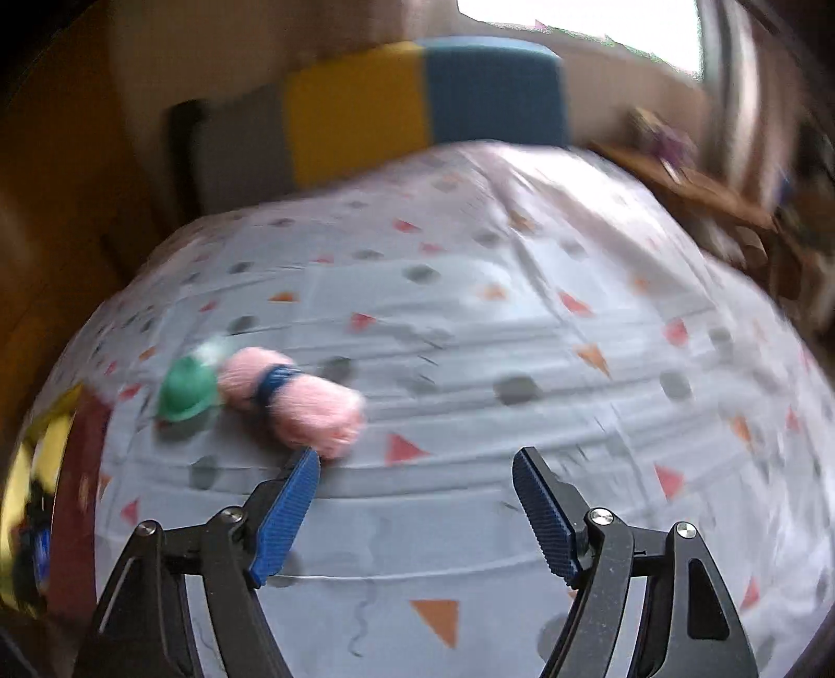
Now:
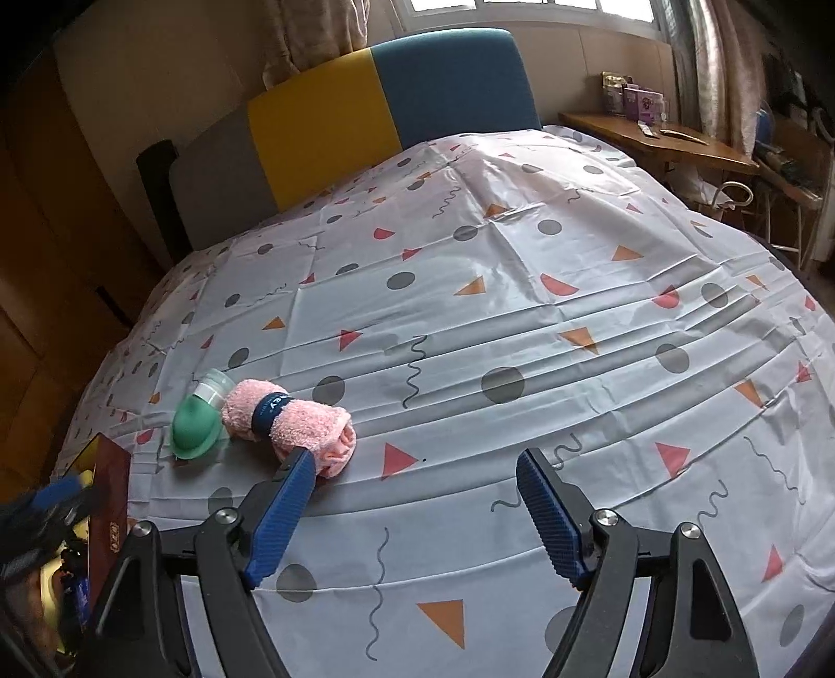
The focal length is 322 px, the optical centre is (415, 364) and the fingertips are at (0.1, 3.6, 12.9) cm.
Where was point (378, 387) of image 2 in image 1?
[388, 374]
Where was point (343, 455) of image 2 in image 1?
[348, 438]
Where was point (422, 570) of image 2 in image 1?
[419, 566]
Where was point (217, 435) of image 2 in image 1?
[210, 400]
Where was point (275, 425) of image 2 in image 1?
[275, 397]
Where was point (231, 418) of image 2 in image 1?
[228, 384]
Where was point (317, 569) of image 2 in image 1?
[307, 554]
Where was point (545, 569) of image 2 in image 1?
[541, 576]
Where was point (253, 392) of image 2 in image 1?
[257, 360]
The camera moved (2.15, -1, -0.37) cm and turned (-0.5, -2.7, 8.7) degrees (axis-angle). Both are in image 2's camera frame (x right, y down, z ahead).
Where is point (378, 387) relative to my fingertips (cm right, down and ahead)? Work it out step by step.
In image 1: (388, 374)
Lens distortion: small
Without the rotation = (388, 374) rotated by (0.5, 2.7, -8.7) degrees = (405, 374)
Disparity in x = 405 - 378 = 27 px
Pixels from centre = 405 - 415 = -10 px
Depth = (focal length * move right - pixels from centre * move ahead) / disparity = (322 * 2.15 - (-10) * (-0.37)) / 27 = (692.3 - 3.7) / 27 = 688.6 / 27 = 25.5 cm
Right of the camera = (x - centre x) * depth / focal length = (378 - 415) * 25.5 / 322 = -2.9 cm
Down from the camera = (y - centre y) * depth / focal length = (387 - 364) * 25.5 / 322 = 1.8 cm
Offset = (right, down, depth) - fingertips = (-2.9, 1.8, 25.5) - (0.1, 3.6, 12.9) = (-3.0, -1.8, 12.6) cm
Would closing now pinch that exact spot? no
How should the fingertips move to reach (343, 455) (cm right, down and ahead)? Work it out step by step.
In image 1: (348, 438)
Lens distortion: small
Without the rotation = (348, 438) rotated by (0.5, 2.7, -8.7) degrees = (375, 443)
Disparity in x = 375 - 343 = 32 px
Pixels from centre = 375 - 415 = -40 px
Depth = (focal length * move right - pixels from centre * move ahead) / disparity = (322 * 2.15 - (-40) * (-0.37)) / 32 = (692.3 - 14.8) / 32 = 677.5 / 32 = 21.2 cm
Right of the camera: about -5.0 cm
Down from the camera: about 6.3 cm
Offset = (right, down, depth) - fingertips = (-5.0, 6.3, 21.2) - (0.1, 3.6, 12.9) = (-5.1, 2.7, 8.3) cm
Would closing now pinch that exact spot? no
